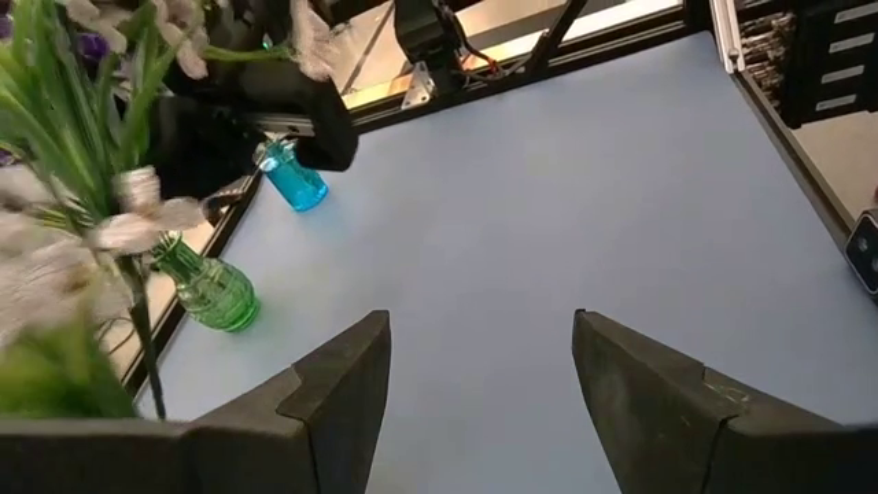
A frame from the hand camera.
hmm, the pale blossom at <129, 232>... left of my hand or right?
=> left
How much does the wrist need to advance for the fingertips to be even with the pale blossom at <129, 232>? Report lengths in millimetres. Leave out the unit.
=> 90
